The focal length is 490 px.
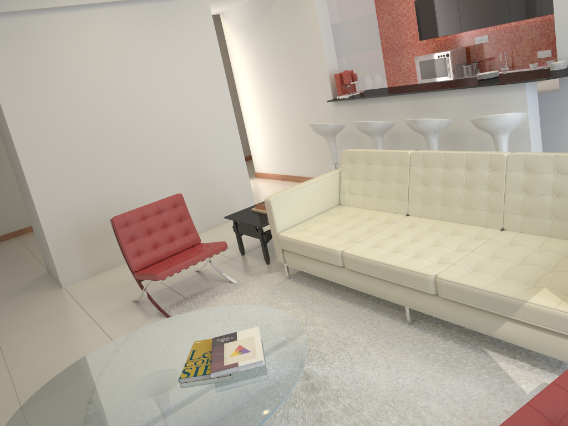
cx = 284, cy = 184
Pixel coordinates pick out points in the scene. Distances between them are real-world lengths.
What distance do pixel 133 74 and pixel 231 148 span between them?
1.47m

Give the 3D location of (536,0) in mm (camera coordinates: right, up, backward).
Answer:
(3435, 2490, -6676)

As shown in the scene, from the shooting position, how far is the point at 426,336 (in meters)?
2.98

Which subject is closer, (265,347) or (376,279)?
(265,347)

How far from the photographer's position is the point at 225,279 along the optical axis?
14.7 ft

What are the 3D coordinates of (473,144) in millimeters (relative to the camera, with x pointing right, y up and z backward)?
(1911, 397, -4940)

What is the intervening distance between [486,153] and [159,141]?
3668 mm

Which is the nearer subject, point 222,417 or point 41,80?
point 222,417

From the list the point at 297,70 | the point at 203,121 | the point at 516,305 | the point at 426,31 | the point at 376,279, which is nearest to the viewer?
the point at 516,305

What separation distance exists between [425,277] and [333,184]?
1683 millimetres

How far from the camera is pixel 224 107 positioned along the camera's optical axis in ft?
20.0

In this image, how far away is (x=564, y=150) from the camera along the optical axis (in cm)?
487

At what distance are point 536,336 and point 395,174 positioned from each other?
69.4 inches

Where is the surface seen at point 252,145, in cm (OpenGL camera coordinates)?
(-53, 65, -834)

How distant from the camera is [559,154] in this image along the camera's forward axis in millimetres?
2899

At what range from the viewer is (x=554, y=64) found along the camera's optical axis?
4491mm

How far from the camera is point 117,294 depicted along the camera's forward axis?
4680mm

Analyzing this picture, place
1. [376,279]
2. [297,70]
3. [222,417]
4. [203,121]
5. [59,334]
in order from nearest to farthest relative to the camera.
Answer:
[222,417] < [376,279] < [59,334] < [203,121] < [297,70]

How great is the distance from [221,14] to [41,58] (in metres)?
3.64

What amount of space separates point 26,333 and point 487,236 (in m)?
3.81

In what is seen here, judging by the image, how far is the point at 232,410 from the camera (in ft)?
6.83

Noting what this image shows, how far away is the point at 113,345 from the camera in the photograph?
285cm

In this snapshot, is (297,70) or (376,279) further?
(297,70)
